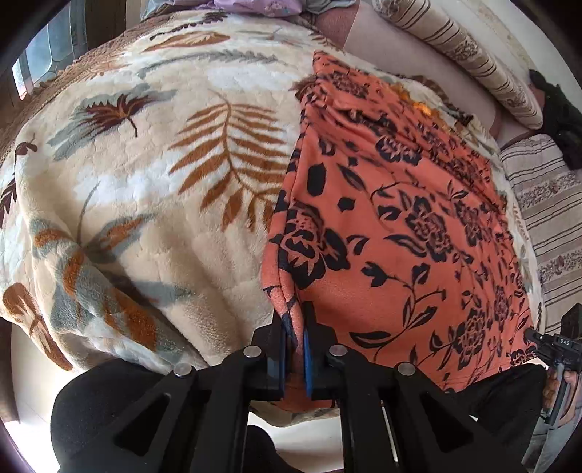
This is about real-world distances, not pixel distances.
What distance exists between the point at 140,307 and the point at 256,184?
113mm

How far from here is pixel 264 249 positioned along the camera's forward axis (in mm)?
139

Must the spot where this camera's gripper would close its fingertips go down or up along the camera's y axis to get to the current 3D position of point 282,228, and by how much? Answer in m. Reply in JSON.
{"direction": "up", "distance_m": 0.048}

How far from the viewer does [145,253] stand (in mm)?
108

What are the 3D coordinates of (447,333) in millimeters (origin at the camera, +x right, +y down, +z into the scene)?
(147, 78, 160)

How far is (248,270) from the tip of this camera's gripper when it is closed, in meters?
0.03

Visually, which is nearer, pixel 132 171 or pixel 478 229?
pixel 132 171

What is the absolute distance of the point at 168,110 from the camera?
6.35 inches

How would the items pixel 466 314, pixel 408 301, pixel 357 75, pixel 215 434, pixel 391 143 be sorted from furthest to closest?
pixel 357 75, pixel 391 143, pixel 466 314, pixel 408 301, pixel 215 434

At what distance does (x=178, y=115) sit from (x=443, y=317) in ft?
1.01

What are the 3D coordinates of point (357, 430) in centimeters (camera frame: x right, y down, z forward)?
(1.8, 4.7, 4.2)

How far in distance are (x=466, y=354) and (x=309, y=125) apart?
290 millimetres

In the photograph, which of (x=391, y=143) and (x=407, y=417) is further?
(x=391, y=143)

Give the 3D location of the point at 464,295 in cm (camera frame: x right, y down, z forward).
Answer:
(18.5, 4.8, 18.1)

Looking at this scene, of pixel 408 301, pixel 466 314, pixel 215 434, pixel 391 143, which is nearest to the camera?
pixel 215 434

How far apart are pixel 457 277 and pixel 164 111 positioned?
338mm

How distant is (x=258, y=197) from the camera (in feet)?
0.50

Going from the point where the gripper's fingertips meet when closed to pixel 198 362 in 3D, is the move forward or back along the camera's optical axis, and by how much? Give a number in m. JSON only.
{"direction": "back", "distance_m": 0.025}

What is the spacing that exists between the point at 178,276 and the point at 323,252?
9.0cm

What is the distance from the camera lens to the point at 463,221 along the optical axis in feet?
0.72

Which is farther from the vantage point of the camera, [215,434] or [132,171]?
[132,171]

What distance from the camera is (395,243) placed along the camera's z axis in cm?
17.0

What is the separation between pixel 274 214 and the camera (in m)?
0.14

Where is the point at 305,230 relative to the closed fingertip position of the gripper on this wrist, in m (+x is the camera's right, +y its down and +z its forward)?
(0.010, -0.047, 0.009)

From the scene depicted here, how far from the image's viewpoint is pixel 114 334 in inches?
3.70

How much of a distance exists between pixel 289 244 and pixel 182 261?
2.46 inches

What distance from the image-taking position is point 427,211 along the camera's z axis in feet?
0.66
